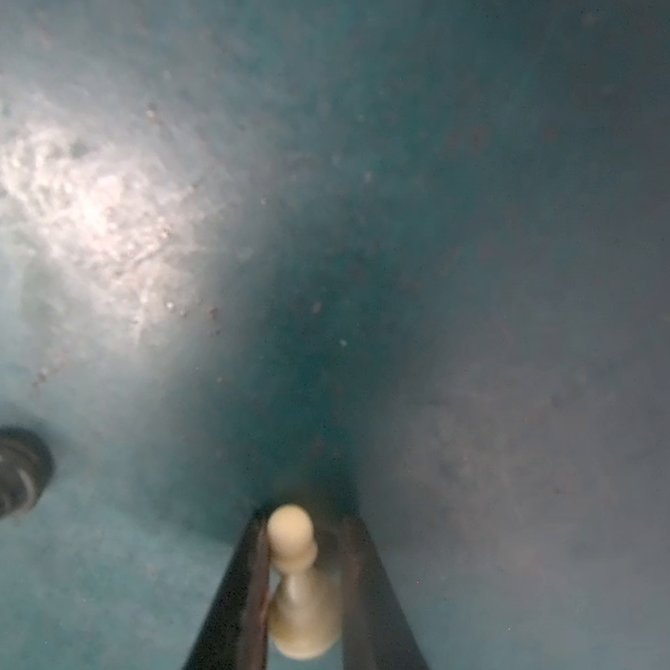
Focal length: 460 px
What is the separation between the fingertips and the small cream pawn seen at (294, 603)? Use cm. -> It's 1.0 cm.
